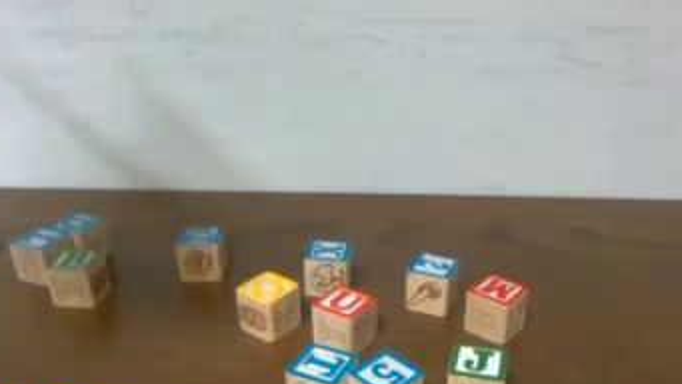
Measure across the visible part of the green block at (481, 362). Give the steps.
Actual size ≈ 3.0 cm
Edges: (452, 359), (507, 365)
Apparent size = √((507 − 452)² + (365 − 359)²) = 55 px
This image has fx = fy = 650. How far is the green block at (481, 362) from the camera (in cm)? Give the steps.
Distance from the camera = focal length × actual size ÷ apparent size = 650 × 3.0 ÷ 55 = 35.5 cm
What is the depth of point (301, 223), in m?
0.566
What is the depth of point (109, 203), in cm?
59.6
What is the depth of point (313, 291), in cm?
45.8
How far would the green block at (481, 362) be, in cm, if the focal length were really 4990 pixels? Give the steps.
Distance from the camera = focal length × actual size ÷ apparent size = 4990 × 3.0 ÷ 55 = 272.2 cm
